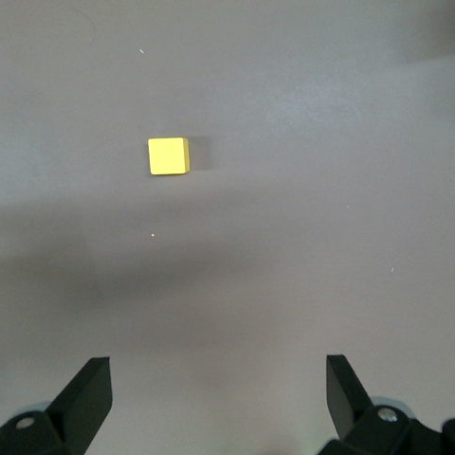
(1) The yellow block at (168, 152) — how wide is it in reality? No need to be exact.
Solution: 5 centimeters.
